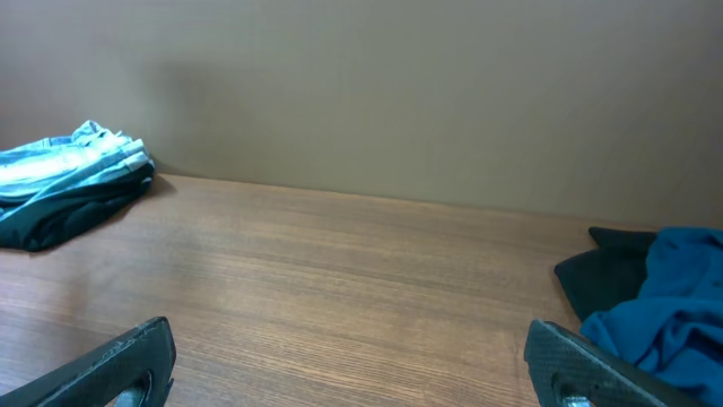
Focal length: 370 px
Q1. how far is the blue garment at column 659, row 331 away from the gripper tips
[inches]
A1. ~11.7 in.

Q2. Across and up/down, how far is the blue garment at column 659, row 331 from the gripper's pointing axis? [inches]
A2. Right: 8.9 in and down: 5.2 in.

